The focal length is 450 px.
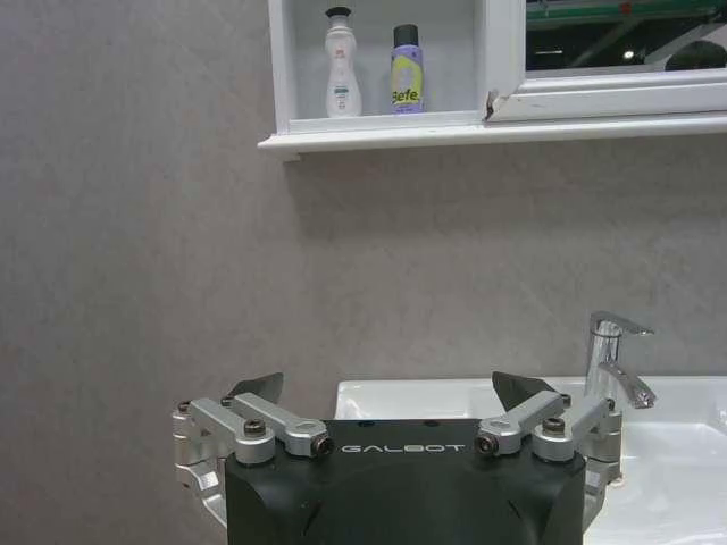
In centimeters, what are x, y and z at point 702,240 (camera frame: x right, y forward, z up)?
(23.3, 30.5, 2.7)

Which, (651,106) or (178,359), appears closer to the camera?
(651,106)

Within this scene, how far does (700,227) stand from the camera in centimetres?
30.4

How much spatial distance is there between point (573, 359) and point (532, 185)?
0.128 metres

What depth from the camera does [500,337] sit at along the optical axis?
32.3 cm

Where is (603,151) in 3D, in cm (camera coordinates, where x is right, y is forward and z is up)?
(16.2, 30.0, 8.6)

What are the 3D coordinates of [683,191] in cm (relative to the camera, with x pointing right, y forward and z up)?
(21.7, 30.1, 6.0)

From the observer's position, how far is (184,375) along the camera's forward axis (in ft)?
1.134

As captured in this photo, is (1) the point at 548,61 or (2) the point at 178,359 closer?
(1) the point at 548,61

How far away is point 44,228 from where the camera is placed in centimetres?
33.4

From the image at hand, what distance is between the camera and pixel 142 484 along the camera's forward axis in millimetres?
366

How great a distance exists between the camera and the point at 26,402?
36.0 centimetres

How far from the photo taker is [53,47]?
31.3 cm

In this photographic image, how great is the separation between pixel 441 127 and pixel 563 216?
11.3 centimetres

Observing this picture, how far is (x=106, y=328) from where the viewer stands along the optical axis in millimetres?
344

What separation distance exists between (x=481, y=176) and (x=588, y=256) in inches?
3.70

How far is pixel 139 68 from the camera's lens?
312mm

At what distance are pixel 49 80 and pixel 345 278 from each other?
0.256 meters

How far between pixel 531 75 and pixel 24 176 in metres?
0.359

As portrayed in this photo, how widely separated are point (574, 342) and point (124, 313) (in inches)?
13.23
